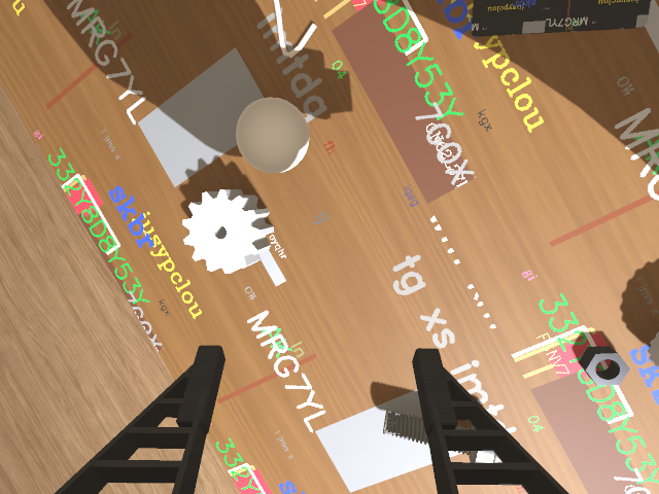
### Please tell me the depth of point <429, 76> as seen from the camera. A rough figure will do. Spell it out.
twenty-two centimetres

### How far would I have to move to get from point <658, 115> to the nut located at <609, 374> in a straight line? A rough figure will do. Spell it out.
fifteen centimetres

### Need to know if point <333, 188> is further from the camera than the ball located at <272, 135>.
yep

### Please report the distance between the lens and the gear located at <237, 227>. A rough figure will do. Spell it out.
twenty-three centimetres

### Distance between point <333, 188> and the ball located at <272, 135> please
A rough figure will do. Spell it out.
six centimetres

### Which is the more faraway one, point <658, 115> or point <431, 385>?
point <658, 115>

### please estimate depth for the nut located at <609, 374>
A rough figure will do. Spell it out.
twenty-two centimetres

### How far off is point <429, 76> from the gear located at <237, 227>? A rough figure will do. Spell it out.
fifteen centimetres

